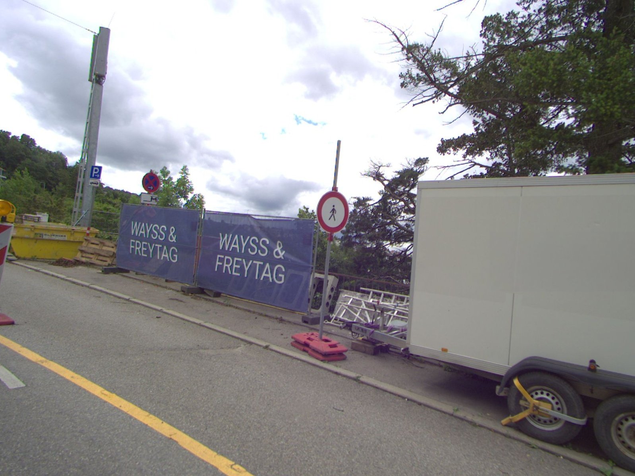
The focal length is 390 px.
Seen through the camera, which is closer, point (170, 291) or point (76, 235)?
point (170, 291)

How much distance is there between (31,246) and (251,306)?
8.48 metres

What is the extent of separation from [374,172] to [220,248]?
498 centimetres

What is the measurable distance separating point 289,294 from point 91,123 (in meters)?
13.6

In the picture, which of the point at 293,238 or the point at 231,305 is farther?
the point at 231,305

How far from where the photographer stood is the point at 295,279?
7795mm

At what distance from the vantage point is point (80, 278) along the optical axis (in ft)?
33.6

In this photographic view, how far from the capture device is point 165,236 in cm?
1024

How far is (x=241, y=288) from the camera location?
8649 millimetres

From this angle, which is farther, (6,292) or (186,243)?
(186,243)

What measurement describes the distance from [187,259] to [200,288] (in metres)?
0.85

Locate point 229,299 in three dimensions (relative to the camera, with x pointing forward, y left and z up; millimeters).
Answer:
(8897, 1987, -1340)

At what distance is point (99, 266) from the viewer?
12.5 metres

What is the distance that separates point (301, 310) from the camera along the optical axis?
7.69 m

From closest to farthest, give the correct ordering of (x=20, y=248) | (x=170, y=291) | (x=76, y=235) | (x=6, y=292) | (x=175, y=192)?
1. (x=6, y=292)
2. (x=170, y=291)
3. (x=20, y=248)
4. (x=76, y=235)
5. (x=175, y=192)

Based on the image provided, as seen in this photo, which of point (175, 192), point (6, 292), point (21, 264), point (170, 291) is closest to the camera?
point (6, 292)

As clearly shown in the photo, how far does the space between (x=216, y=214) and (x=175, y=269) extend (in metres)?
1.97

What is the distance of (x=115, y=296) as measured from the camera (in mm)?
8441

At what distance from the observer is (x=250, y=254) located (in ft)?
28.1

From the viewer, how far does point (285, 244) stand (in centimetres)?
794

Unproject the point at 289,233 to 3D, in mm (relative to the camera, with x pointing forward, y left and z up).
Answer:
(7888, 563, 96)

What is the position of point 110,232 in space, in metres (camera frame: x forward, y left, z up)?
(17.28, 8.92, 0.21)

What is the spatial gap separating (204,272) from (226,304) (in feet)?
3.82
